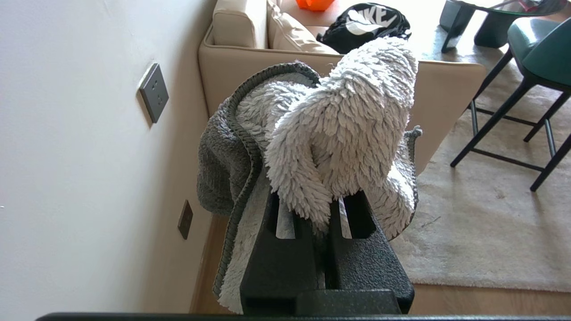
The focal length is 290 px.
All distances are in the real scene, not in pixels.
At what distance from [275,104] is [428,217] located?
1.316m

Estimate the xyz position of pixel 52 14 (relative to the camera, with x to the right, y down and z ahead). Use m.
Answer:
(-0.242, -0.156, 0.304)

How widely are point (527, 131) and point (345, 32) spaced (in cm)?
125.8

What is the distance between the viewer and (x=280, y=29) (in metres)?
1.006

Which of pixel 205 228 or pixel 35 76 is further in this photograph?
pixel 205 228

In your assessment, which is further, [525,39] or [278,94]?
[525,39]

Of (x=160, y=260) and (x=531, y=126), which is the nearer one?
(x=160, y=260)

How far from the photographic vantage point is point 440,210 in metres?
1.273

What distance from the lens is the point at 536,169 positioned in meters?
1.300

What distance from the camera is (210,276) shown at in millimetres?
1052

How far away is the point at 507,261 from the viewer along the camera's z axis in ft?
3.760

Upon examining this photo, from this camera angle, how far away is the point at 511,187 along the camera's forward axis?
54.19 inches

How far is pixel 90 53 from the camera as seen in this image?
36.6cm

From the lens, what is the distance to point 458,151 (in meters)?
1.501

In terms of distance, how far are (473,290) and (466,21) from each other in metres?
2.008

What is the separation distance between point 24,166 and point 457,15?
2.626 meters

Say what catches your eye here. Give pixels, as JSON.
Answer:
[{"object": "cloth", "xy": [330, 134]}]

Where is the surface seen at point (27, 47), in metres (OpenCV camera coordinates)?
(-0.245, -0.111, 0.278)
